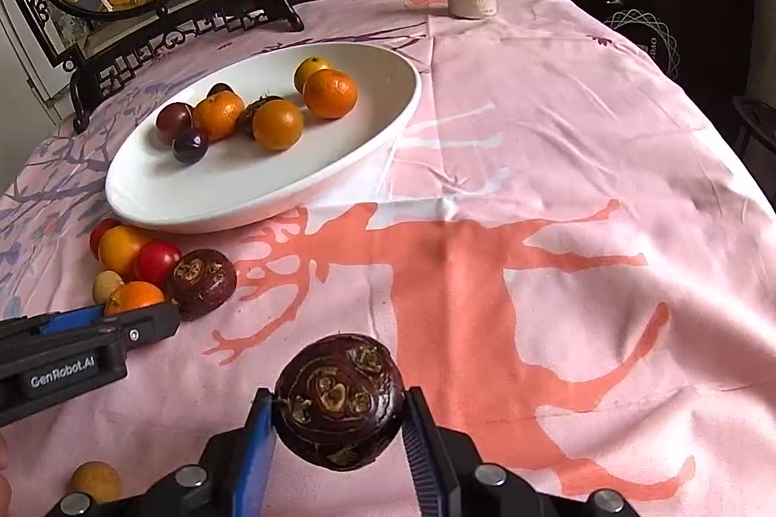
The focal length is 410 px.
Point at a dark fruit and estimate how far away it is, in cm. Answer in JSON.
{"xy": [338, 394], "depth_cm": 10.9}
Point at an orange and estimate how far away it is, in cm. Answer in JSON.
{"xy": [331, 94], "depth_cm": 26.5}
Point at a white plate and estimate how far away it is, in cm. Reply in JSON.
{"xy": [243, 183], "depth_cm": 26.7}
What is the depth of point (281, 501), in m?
0.14
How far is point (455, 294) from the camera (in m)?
0.18
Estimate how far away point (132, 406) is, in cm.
18.9
